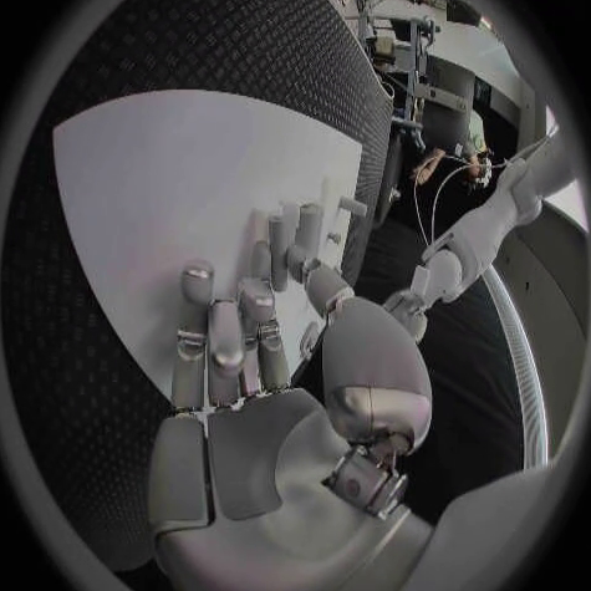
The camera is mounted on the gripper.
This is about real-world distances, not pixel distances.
**Question:** Distance between the spot at (432, 297) and the spot at (164, 400) please
**Answer:** 44.4 cm

**Question:** Distance between the spot at (215, 179) and the spot at (371, 186) please
**Answer:** 47.9 cm

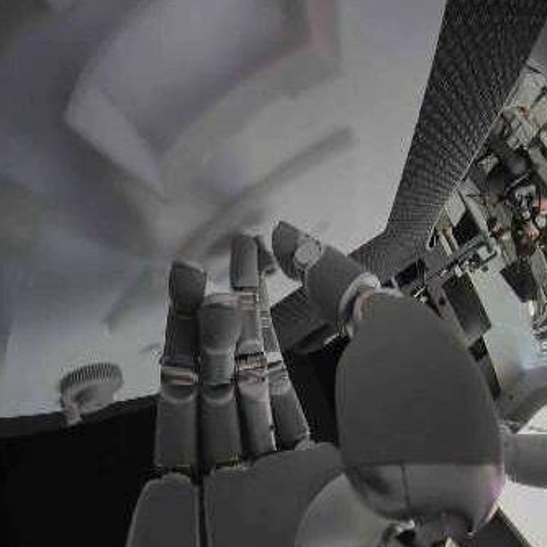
**Question:** Distance between the spot at (506, 272) and the spot at (195, 210) please
**Answer:** 337.0 cm

**Question:** Distance between the spot at (349, 198) and the spot at (454, 318) please
**Answer:** 119.3 cm

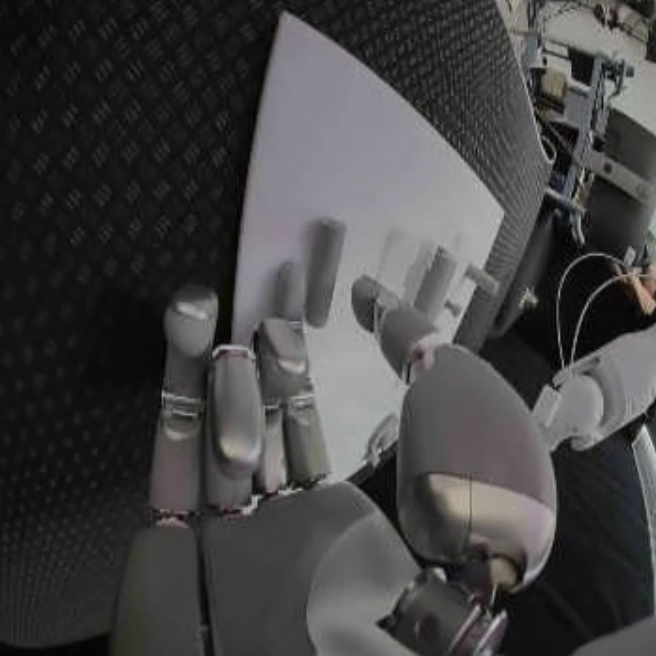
**Question:** Distance between the spot at (121, 209) and the spot at (420, 241) please
**Answer:** 19.8 cm

**Question:** Distance between the spot at (339, 416) and the spot at (467, 181) please
**Answer:** 22.0 cm

